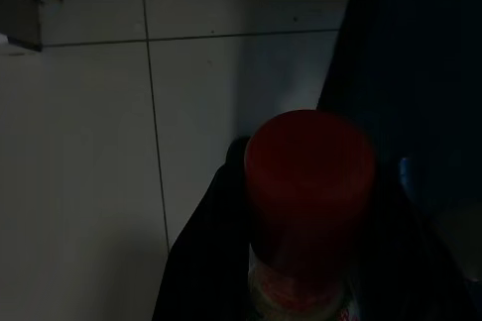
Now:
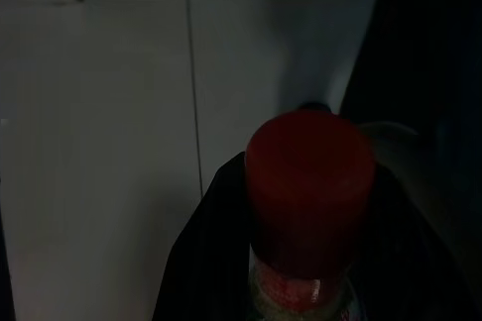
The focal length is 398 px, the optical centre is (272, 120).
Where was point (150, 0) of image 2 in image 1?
[109, 48]
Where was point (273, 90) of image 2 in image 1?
[235, 134]
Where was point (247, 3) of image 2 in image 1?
[207, 48]
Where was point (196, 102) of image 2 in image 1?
[159, 148]
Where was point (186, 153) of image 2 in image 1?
[150, 199]
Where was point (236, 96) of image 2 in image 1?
[199, 141]
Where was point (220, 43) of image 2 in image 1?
[181, 88]
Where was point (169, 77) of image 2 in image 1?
[130, 124]
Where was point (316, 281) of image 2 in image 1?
on the gripper
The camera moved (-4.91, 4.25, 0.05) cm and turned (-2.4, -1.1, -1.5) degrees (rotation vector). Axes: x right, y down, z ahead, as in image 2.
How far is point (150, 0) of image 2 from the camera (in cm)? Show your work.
Same point in image 1: (109, 48)
Lens distortion: small
With the camera's turn undone = (109, 48) rotated by (2.4, 1.1, 1.5) degrees = (119, 27)
Parallax in x = 119 - 150 = -31 px
Pixels from centre = 119 - 272 = -153 px
Depth = (focal length * move right - pixels from centre * move ahead) / parallax = (398 * (-4.91) - (-153) * 0.05) / (-31) = (-1954.18 - (-7.65)) / (-31) = -1946.53 / (-31) = 62.8 cm
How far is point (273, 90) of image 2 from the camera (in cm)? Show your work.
Same point in image 1: (235, 134)
Lens distortion: small
With the camera's turn undone = (235, 134) rotated by (2.4, 1.1, 1.5) degrees = (243, 116)
Parallax in x = 243 - 273 = -30 px
Pixels from centre = 243 - 272 = -29 px
Depth = (focal length * move right - pixels from centre * move ahead) / parallax = (398 * (-4.91) - (-29) * 0.05) / (-30) = (-1954.18 - (-1.45)) / (-30) = -1952.73 / (-30) = 65.1 cm
